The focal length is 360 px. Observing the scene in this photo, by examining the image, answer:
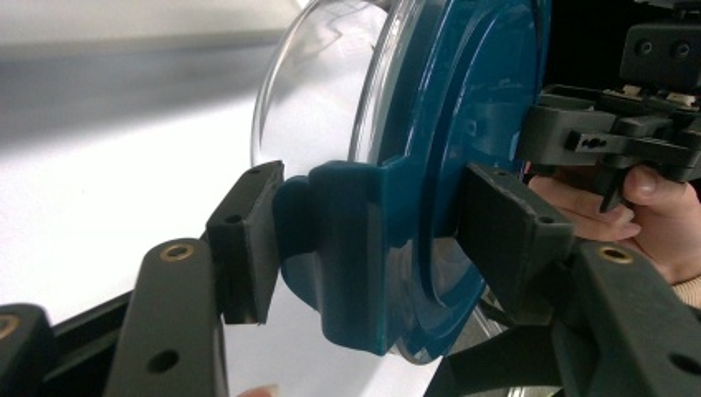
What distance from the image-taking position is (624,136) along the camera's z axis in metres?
0.156

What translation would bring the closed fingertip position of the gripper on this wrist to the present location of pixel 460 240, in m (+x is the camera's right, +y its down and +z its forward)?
(0.030, 0.018, 0.004)

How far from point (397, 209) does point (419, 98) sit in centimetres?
2.7

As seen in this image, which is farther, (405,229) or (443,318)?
(443,318)

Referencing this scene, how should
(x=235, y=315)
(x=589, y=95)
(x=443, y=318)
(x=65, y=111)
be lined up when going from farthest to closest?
(x=589, y=95)
(x=65, y=111)
(x=443, y=318)
(x=235, y=315)

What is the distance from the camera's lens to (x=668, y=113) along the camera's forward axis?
0.187 metres

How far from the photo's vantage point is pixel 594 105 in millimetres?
212

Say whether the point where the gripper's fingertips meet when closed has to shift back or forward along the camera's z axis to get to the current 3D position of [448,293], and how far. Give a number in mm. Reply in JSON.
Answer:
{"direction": "forward", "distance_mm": 26}

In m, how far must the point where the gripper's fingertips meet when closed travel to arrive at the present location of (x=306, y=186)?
0.023

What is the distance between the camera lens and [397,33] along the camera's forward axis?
3.53 inches

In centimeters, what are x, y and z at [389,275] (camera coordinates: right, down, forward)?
(0.9, 1.9, 8.8)

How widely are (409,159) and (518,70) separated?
0.084 metres

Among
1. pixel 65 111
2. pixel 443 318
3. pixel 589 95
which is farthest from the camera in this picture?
pixel 589 95

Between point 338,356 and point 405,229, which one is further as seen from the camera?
point 338,356

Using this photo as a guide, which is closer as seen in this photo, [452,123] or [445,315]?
[452,123]

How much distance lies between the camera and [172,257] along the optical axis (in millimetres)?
71

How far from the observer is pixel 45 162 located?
0.555 ft

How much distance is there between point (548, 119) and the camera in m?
0.148

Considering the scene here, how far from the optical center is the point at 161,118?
8.50 inches

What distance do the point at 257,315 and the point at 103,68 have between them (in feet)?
0.659

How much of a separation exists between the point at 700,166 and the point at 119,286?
281 mm

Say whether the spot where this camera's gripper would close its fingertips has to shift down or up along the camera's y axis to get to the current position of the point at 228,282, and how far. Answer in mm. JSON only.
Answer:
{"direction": "down", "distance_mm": 23}

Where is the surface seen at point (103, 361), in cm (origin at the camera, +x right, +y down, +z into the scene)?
(-4.5, 3.0, 6.5)

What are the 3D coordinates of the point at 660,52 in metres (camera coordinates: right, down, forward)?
(0.175, -0.083, 0.201)

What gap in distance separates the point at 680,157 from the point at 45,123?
295 millimetres

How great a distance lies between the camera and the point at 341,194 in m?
0.084

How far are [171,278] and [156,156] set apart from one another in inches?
6.50
